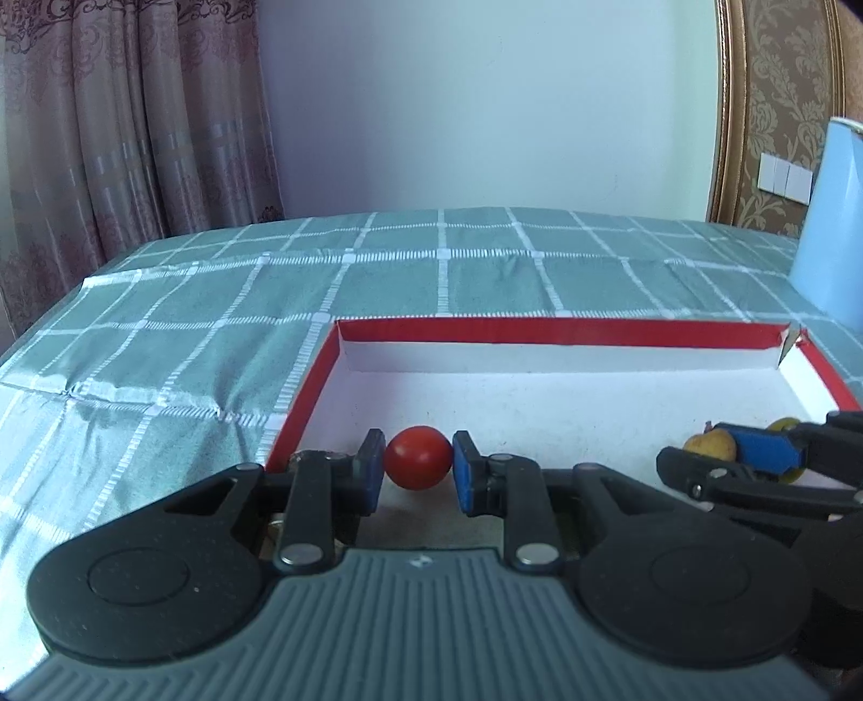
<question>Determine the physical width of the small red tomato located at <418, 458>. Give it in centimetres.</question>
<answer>Something like 2.5cm.</answer>
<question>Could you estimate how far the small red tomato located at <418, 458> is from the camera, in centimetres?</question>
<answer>It's 13.6cm away.</answer>
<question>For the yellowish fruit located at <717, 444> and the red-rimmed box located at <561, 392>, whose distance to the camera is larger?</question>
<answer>The more distant is the red-rimmed box.</answer>
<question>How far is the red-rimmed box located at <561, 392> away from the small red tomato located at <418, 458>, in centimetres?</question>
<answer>Somewhere around 10.8cm.</answer>
